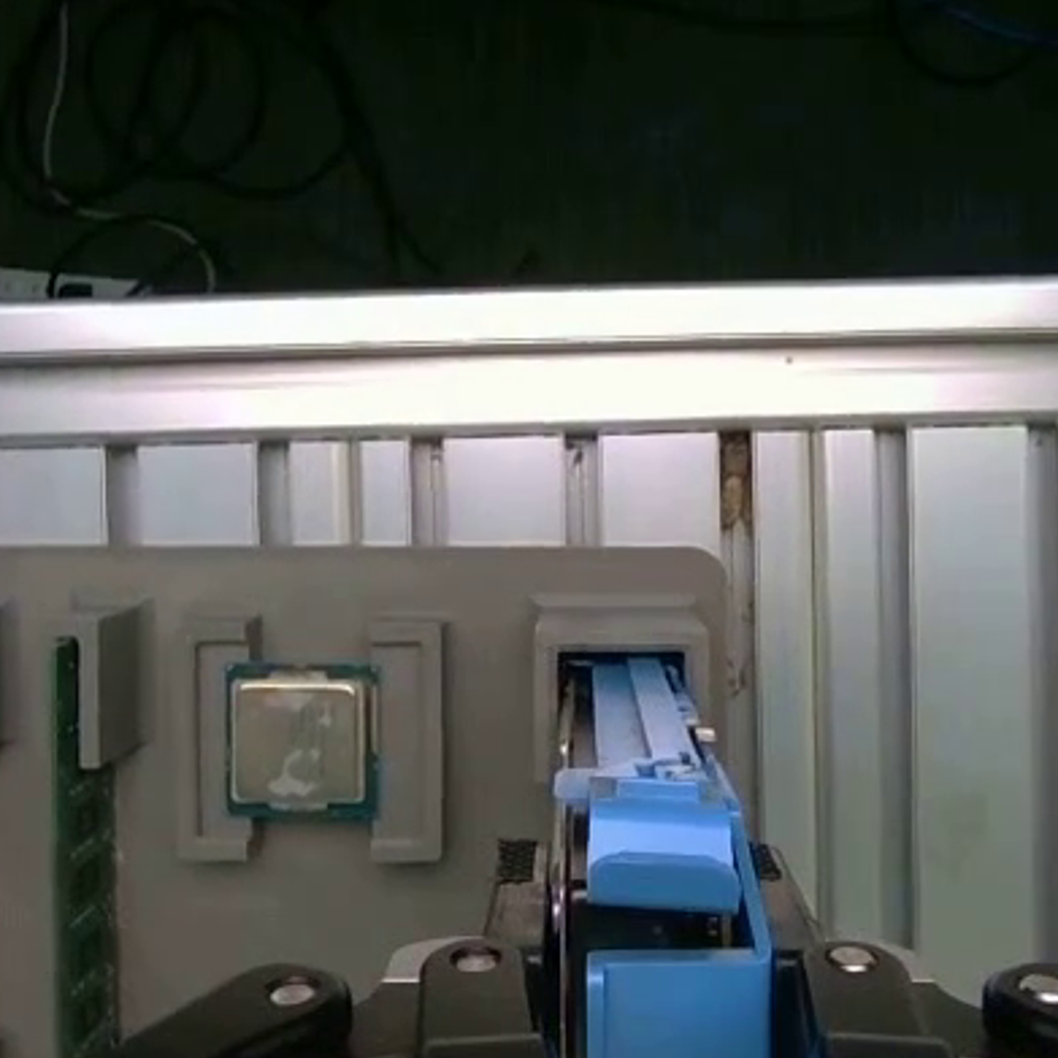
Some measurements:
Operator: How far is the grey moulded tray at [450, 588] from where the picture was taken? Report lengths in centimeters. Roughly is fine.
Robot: 27
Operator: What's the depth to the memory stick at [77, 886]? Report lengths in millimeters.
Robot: 247
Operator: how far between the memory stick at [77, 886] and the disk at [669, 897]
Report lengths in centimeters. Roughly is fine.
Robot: 19
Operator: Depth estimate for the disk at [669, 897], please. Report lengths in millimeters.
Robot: 123
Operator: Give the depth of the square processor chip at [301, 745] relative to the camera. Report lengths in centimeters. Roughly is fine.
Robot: 25
